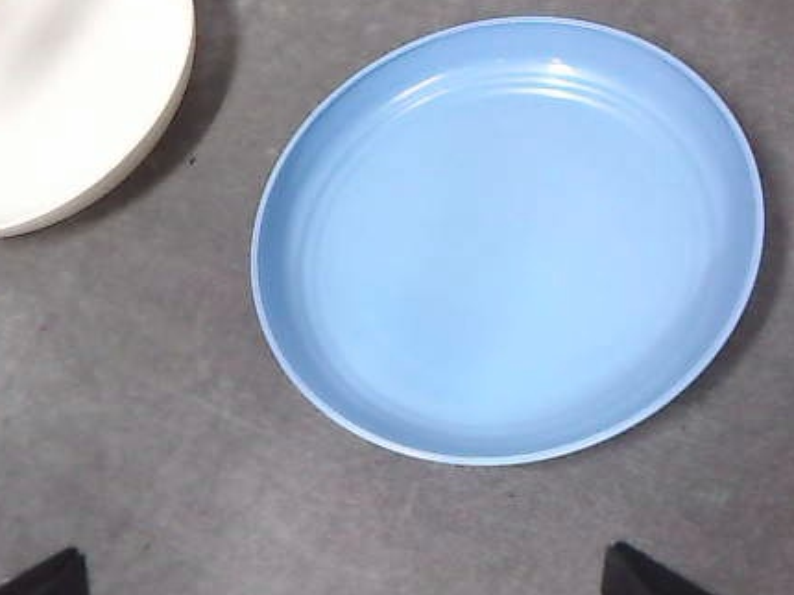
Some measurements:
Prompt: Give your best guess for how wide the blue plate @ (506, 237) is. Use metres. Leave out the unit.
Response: 0.198

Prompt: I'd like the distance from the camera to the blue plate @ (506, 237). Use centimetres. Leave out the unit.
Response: 35.1

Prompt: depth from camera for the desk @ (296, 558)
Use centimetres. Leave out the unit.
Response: 32.9

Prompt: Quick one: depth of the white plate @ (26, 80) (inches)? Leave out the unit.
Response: 18.3

